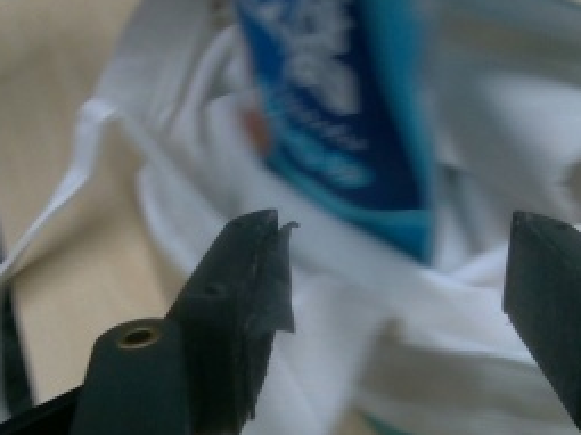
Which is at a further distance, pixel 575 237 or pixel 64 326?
pixel 64 326

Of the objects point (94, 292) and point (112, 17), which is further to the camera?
point (112, 17)

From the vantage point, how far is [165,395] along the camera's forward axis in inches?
2.25

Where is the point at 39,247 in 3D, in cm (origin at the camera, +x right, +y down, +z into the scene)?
(-13.4, 1.6, 28.5)

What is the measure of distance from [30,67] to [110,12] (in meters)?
0.074

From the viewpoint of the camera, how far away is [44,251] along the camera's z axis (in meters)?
0.282

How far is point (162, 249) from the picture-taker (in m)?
0.267

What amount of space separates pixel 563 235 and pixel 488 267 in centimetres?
15.6

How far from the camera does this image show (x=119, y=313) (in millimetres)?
251

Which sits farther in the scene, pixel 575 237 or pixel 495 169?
pixel 495 169

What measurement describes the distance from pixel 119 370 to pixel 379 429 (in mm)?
162

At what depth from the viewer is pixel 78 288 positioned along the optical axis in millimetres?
264

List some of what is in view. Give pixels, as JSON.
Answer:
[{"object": "packet", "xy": [322, 74]}]

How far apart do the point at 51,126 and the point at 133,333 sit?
1.024 ft

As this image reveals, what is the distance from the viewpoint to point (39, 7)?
0.427 m

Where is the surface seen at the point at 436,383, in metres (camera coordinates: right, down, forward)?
(0.059, 0.067, 0.195)

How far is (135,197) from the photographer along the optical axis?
0.957ft

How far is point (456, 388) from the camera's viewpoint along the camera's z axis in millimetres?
193
